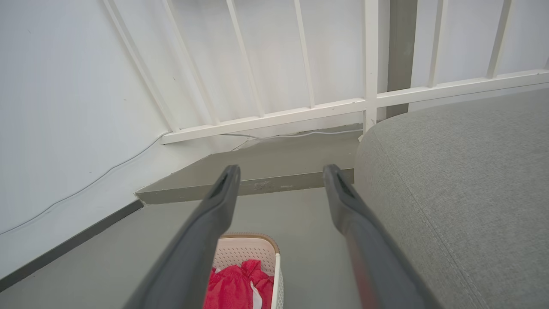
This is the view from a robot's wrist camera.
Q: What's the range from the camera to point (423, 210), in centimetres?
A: 25.8 cm.
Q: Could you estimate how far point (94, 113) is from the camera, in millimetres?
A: 714 mm.
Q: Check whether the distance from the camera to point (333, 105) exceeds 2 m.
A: No.
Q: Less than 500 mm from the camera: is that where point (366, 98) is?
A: No.
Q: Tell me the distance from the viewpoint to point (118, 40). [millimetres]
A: 694 mm.
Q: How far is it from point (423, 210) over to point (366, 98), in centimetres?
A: 53.3 cm.
